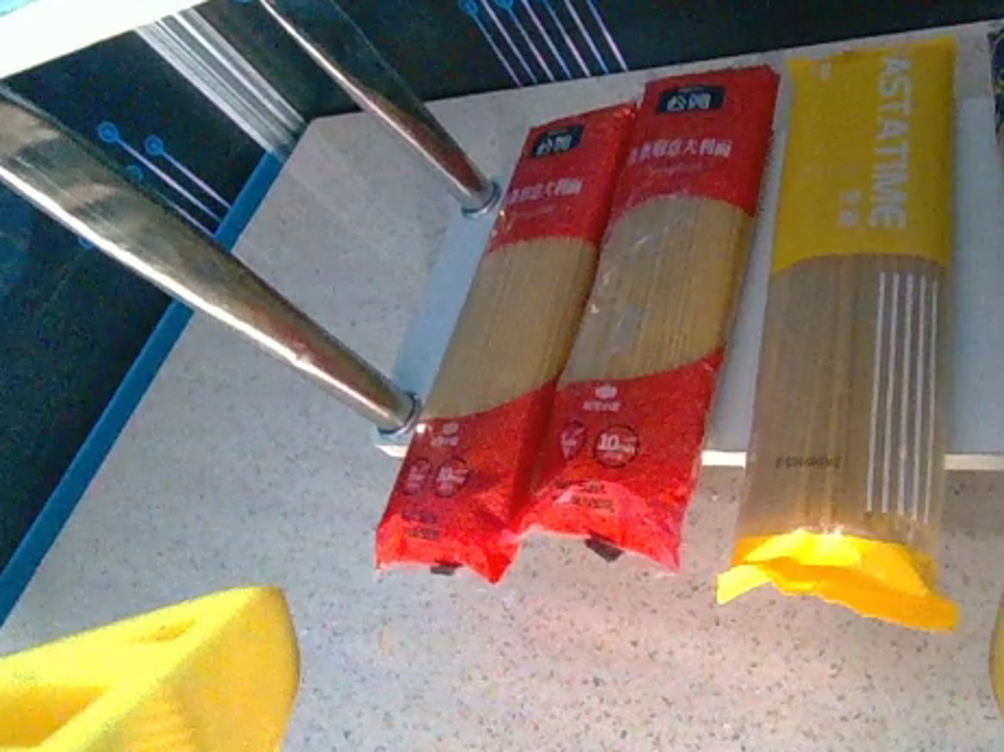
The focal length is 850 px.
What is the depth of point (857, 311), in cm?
36.1
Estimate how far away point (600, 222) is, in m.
0.475
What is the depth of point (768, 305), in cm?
39.9
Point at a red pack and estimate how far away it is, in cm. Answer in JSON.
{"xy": [463, 477], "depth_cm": 40.5}
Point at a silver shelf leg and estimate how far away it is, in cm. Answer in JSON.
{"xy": [9, 135], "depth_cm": 31.2}
